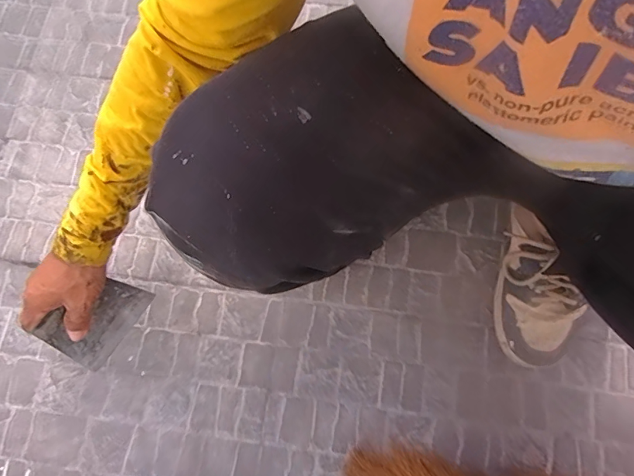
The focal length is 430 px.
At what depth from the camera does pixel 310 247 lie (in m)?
0.219

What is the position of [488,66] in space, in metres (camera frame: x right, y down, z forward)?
(0.090, -0.089, 0.224)

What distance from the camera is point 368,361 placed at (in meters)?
0.574

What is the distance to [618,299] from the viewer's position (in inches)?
14.29

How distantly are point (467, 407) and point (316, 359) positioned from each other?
205 mm

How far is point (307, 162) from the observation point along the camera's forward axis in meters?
0.206

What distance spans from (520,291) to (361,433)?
271mm

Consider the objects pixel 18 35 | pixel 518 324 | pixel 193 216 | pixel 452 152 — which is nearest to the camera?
pixel 193 216

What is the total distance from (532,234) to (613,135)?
31.1cm

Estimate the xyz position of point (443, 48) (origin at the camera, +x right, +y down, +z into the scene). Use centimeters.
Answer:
(6.7, -10.1, 22.8)

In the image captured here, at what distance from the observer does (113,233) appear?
17.31 inches

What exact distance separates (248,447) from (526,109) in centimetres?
50.9

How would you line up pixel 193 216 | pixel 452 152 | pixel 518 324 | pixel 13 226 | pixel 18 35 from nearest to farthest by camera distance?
1. pixel 193 216
2. pixel 452 152
3. pixel 518 324
4. pixel 13 226
5. pixel 18 35

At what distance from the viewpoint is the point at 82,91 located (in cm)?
68.0

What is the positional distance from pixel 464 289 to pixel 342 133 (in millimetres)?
438

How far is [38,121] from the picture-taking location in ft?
2.197

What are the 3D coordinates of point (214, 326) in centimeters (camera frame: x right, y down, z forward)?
(-14.2, 12.1, 58.9)

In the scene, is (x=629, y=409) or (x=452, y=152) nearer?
(x=452, y=152)

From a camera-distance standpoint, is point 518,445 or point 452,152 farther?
point 518,445

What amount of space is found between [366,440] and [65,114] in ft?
2.169

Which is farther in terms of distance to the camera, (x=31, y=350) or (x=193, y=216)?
(x=31, y=350)

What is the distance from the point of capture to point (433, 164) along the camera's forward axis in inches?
11.07

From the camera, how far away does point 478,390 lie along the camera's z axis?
56.3 centimetres
